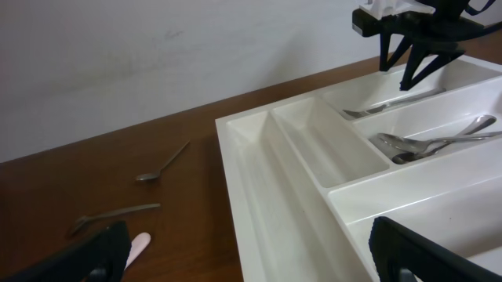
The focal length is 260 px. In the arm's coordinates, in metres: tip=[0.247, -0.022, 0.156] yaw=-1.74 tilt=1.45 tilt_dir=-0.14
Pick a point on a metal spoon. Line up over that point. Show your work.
Metal spoon: pixel (154, 175)
Going straight down, the gripper lands: below the image
Gap right in the image ≈ -0.200 m
Gap up in the image ≈ 0.255 m
Image right, in the arm's axes = (cos(yaw), sin(yaw)) = (cos(-1.74), sin(-1.74)) = (-0.168, -0.986)
Image up, in the arm's axes = (-sin(yaw), cos(yaw)) = (0.986, -0.168)
Move = gap right · image right + gap up · image up = -0.200 · (-0.168, -0.986) + 0.255 · (0.986, -0.168) = (0.285, 0.154) m
Target = tip + move = (0.247, -0.022) + (0.285, 0.154) = (0.532, 0.132) m
Length of the move = √(0.285² + 0.154²) = 0.324 m
Already lined up (within 0.02 m)? 0.324 ≥ 0.02, so no
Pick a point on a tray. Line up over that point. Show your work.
Tray: pixel (295, 181)
Going straight down, the gripper lands: below the image
Gap right in the image ≈ 0.024 m
Gap up in the image ≈ 0.181 m
Image right, in the arm's axes = (cos(yaw), sin(yaw)) = (cos(-1.74), sin(-1.74)) = (-0.168, -0.986)
Image up, in the arm's axes = (-sin(yaw), cos(yaw)) = (0.986, -0.168)
Move = gap right · image right + gap up · image up = 0.024 · (-0.168, -0.986) + 0.181 · (0.986, -0.168) = (0.174, -0.054) m
Target = tip + move = (0.247, -0.022) + (0.174, -0.054) = (0.421, -0.076) m
Length of the move = √(0.174² + (-0.054)²) = 0.182 m
Already lined up (within 0.02 m)? 0.182 ≥ 0.02, so no
